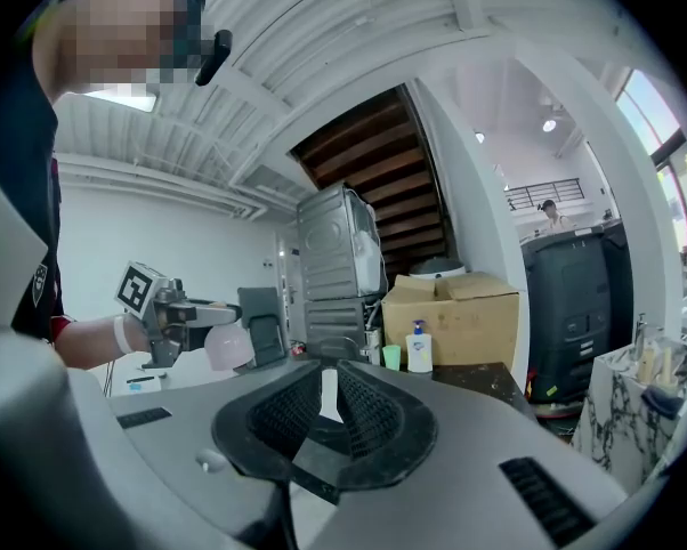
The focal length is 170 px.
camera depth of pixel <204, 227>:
191.8 cm.
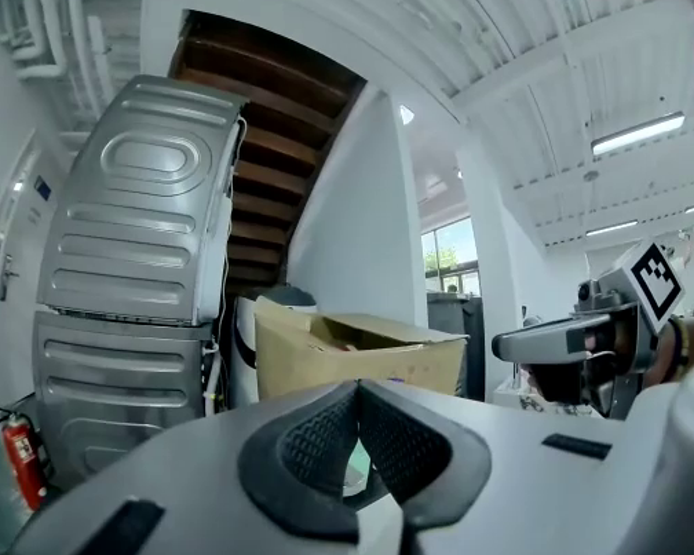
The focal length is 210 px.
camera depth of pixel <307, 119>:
129.5 cm.
